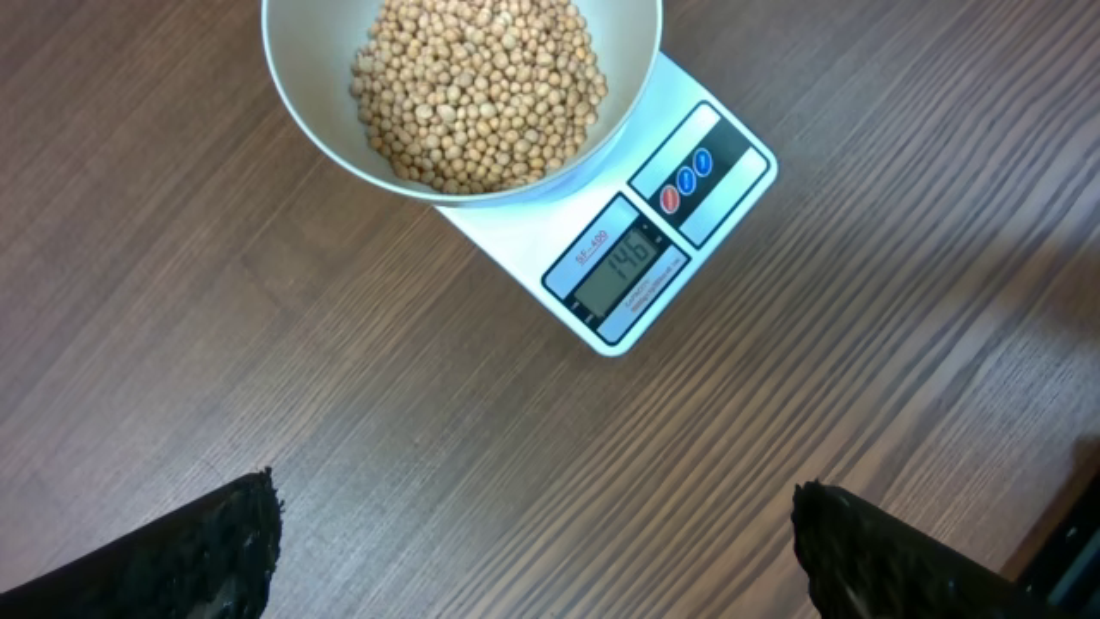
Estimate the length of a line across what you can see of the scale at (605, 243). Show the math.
True size ~ 15.0 cm
Edges: (525, 287), (703, 88)
Size in pixels = sqrt((703 - 525)**2 + (287 - 88)**2) = 267 px
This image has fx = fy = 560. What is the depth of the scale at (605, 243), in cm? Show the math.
Distance = focal length * true size / size in pixels = 560 * 15.0 / 267 = 31.5 cm
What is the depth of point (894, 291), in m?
0.32
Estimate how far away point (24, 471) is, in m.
0.31
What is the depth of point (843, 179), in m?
0.33
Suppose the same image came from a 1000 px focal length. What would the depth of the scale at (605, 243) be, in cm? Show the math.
Distance = focal length * true size / size in pixels = 1000 * 15.0 / 267 = 56.2 cm
